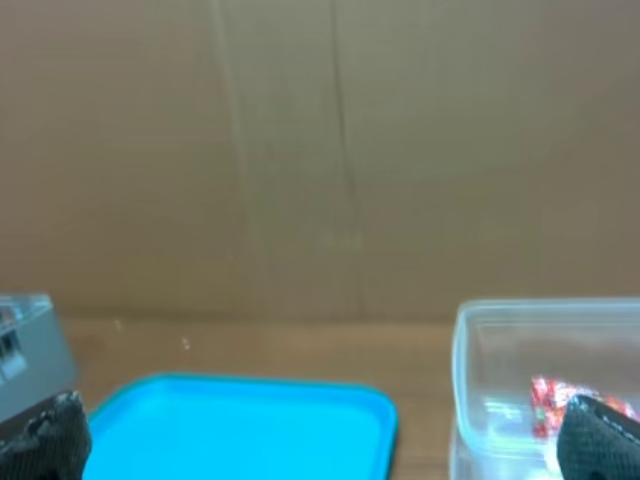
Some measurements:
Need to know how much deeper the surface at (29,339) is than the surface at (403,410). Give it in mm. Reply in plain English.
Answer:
83 millimetres.
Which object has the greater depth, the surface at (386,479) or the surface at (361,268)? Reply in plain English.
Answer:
The surface at (361,268) sits farther back.
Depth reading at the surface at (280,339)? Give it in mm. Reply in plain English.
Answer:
The depth is 655 millimetres.
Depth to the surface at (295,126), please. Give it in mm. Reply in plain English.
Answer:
Depth: 621 millimetres.
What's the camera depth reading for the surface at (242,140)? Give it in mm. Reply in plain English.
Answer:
648 millimetres from the camera.
